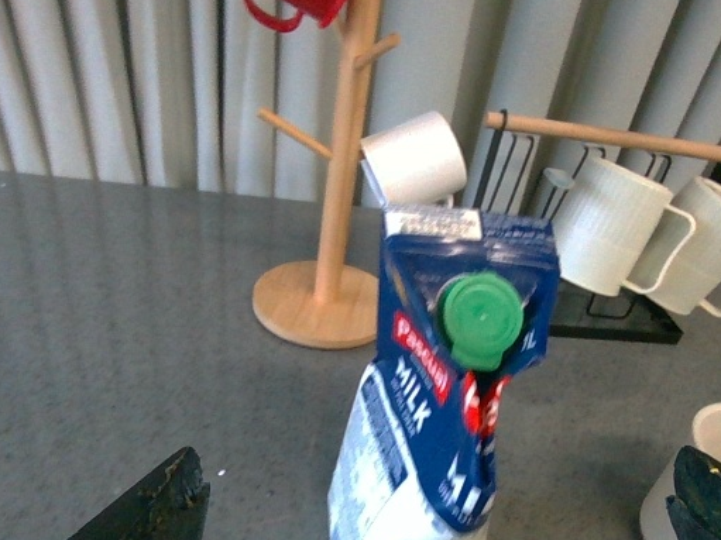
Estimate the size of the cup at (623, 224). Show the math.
Real size ≈ 9.7 cm
Edges: (589, 290), (647, 179)
Size in the image = √((647 - 589)² + (290 - 179)²) = 125 px
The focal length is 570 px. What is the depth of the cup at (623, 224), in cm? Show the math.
Depth = focal length · real size / size in the image = 570 · 9.7 / 125 = 44.2 cm
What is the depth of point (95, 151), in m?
0.62
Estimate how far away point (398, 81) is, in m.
0.61
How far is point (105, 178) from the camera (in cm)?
64.3
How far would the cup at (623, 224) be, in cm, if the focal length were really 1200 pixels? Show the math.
Depth = focal length · real size / size in the image = 1200 · 9.7 / 125 = 93.1 cm
